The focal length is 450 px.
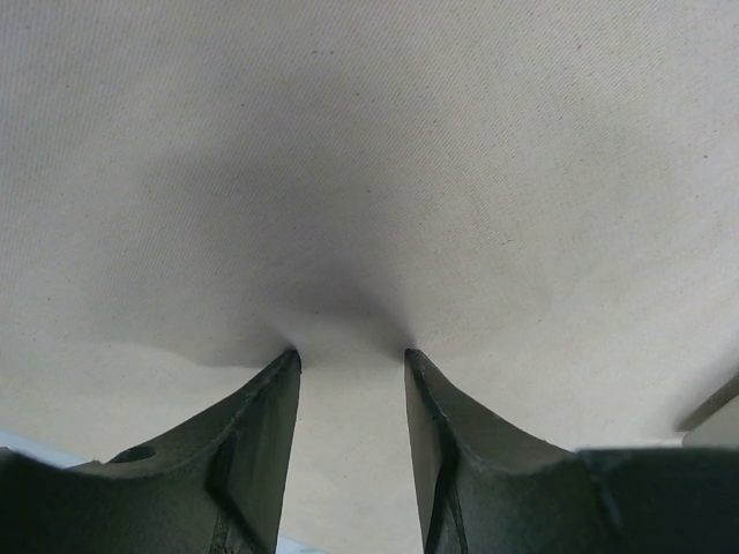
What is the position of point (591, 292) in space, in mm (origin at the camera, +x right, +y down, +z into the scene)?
(69, 4, 145)

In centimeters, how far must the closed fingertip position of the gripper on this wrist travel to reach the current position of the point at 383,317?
1.8

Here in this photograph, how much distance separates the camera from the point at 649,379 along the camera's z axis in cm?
18.3

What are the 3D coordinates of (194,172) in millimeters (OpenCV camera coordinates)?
(-42, -25, 102)

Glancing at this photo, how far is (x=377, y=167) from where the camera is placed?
10.7cm

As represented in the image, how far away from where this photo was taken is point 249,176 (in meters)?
0.105

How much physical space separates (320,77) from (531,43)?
0.044 metres

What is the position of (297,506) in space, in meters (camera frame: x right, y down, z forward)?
(-0.039, 0.111, 0.221)

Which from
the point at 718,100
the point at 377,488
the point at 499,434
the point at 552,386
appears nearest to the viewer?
the point at 499,434

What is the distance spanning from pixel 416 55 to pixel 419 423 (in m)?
0.081

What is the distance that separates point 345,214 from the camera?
4.51 inches

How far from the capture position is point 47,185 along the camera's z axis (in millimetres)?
100

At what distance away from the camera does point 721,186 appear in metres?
0.123

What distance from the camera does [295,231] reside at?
11.6 cm

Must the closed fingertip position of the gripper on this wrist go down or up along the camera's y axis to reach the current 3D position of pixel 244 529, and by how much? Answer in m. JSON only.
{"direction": "down", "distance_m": 0.020}

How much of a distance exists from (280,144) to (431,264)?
0.053 metres

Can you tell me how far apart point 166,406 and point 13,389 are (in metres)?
0.046

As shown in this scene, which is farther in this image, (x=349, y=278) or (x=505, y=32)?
(x=349, y=278)

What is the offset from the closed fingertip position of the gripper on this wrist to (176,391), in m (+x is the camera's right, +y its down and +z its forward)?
(-0.060, 0.013, 0.004)

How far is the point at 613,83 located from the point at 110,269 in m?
0.131

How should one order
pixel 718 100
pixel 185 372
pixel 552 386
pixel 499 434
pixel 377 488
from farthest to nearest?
pixel 377 488 → pixel 552 386 → pixel 185 372 → pixel 718 100 → pixel 499 434

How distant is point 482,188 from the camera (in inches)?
4.50

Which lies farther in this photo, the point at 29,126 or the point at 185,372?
the point at 185,372

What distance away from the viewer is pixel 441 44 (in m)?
0.091

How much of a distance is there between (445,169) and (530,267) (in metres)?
0.045

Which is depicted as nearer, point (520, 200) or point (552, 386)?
point (520, 200)

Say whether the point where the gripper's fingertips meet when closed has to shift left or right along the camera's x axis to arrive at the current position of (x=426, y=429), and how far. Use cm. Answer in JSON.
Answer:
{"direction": "right", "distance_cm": 1.9}
